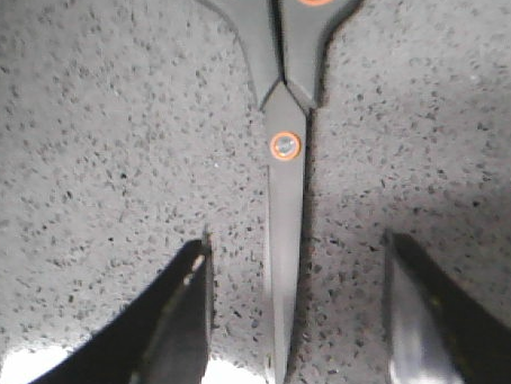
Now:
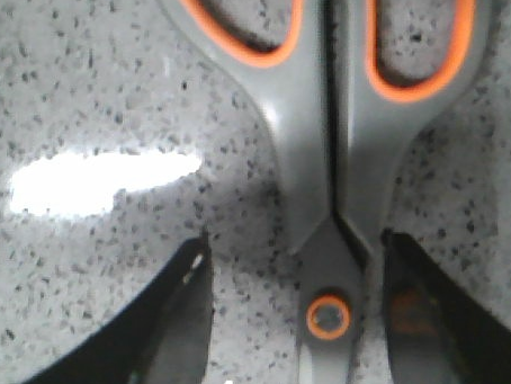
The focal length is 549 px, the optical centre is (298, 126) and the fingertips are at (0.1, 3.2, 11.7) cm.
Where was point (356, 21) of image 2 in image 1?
out of view
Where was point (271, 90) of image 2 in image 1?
[237, 8]
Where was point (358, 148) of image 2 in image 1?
[294, 35]
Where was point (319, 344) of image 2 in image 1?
[280, 162]
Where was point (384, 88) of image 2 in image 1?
[306, 0]
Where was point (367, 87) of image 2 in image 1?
out of view
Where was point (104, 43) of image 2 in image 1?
[141, 6]
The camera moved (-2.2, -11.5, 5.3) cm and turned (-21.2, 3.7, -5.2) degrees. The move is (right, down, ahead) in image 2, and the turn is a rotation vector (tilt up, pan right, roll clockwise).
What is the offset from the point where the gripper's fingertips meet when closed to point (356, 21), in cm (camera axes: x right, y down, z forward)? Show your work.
In image 1: out of view, so can't triangulate
Depth by eye ≈ 12.8 cm
Right of the camera = (x - centre x) · depth / focal length = (356 - 298) · 12.8 / 549 = 1.4 cm
Down from the camera = (y - centre y) · depth / focal length = (21 - 126) · 12.8 / 549 = -2.4 cm
Offset = (right, down, depth) - fingertips = (1.4, -2.4, 12.8) - (0.1, 3.2, 11.7) = (1.3, -5.6, 1.1) cm
Between the fingers? no
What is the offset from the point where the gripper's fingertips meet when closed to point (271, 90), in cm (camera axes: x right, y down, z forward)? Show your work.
In image 1: (237, 8)
Lens distortion: small
Without the rotation = (237, 8) rotated by (21.2, -3.7, 5.2) degrees = (210, -246)
Disparity in y = -246 - 90 = -336 px
Pixels from centre = -246 - 126 = -372 px
Depth = (focal length · move down - pixels from centre · move ahead) / disparity = (549 · (-11.5) - (-372) · 5.3) / (-336) = (-6313.5 - (-1971.6)) / (-336) = -4341.9 / (-336) = 12.9 cm
Right of the camera = (x - centre x) · depth / focal length = (271 - 298) · 12.9 / 549 = -0.6 cm
Down from the camera = (y - centre y) · depth / focal length = (90 - 126) · 12.9 / 549 = -0.8 cm
Offset = (right, down, depth) - fingertips = (-0.6, -0.8, 12.9) - (0.1, 3.2, 11.7) = (-0.7, -4.0, 1.2) cm
Between the fingers? no
